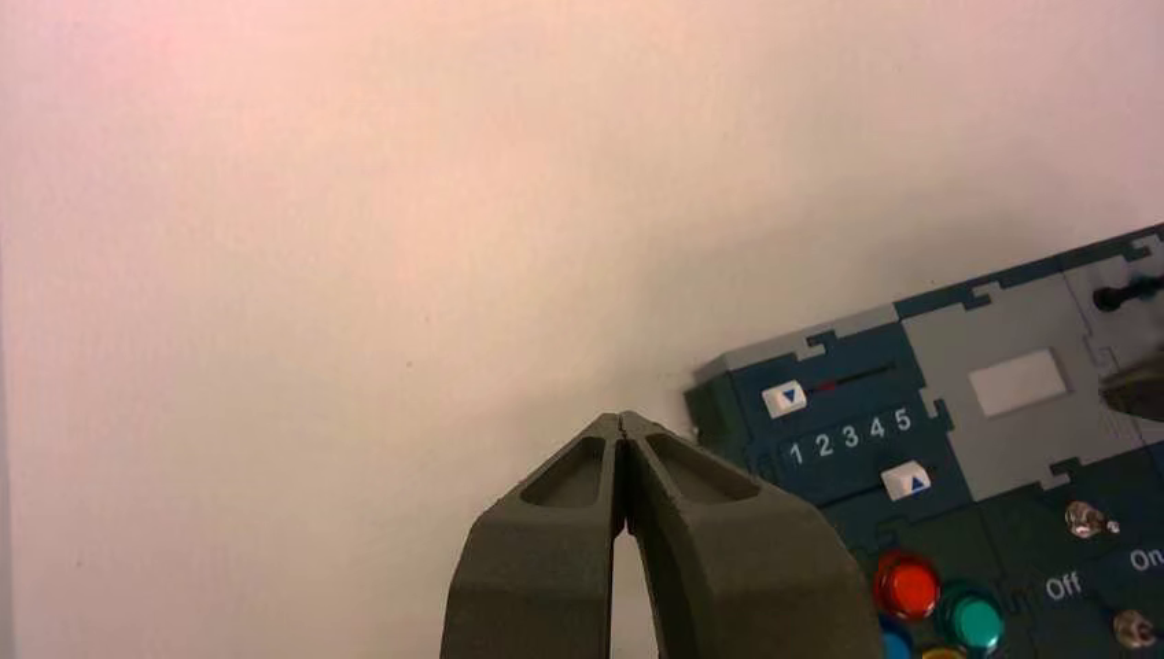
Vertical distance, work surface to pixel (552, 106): 0.0 cm
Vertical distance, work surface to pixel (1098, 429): 8.7 cm
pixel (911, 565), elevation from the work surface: 9.5 cm
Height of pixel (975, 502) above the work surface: 8.8 cm
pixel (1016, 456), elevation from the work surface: 8.7 cm
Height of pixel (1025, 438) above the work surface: 8.7 cm
